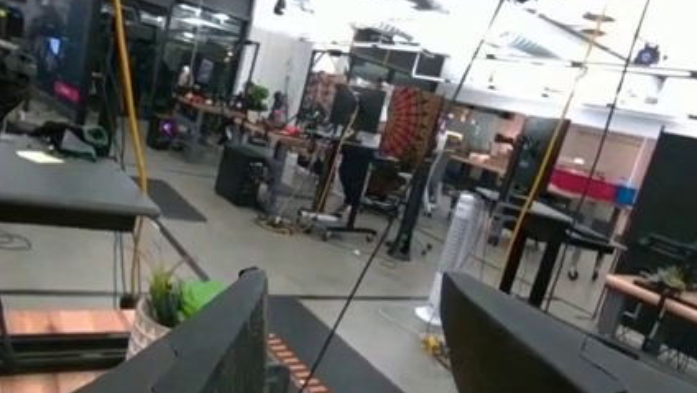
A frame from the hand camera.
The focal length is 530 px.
In the real scene, the point at x=612, y=341 and the point at x=58, y=387 are separated by 8.0ft, point to point.
The point at x=370, y=291 lies at roughly 13.0ft from the camera.
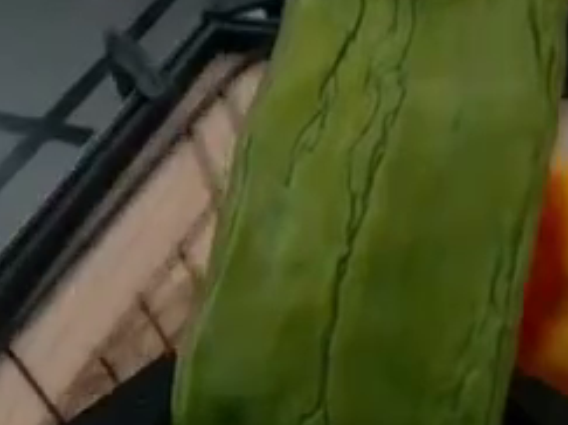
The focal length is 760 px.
In the real scene, the point at x=389, y=230 and the point at x=171, y=316 are separated by 1.0ft, point to point.
The point at x=267, y=19 lies at roughly 1.8ft from the camera.
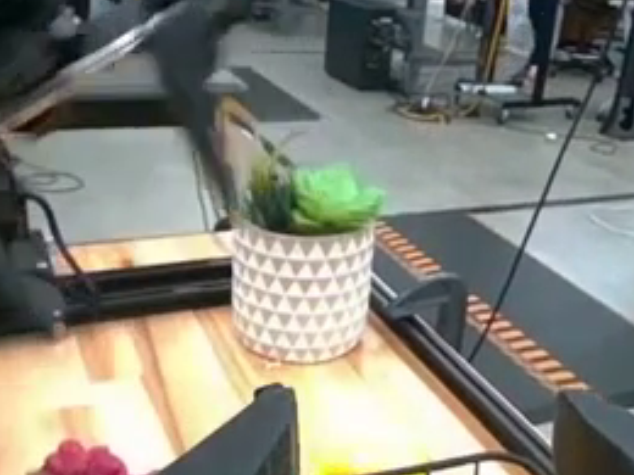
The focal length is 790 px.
In the real scene, the point at x=518, y=161 and the point at x=86, y=364 are separated by 12.2ft, point to point.
The point at x=164, y=35 lies at roughly 1.0ft from the camera.
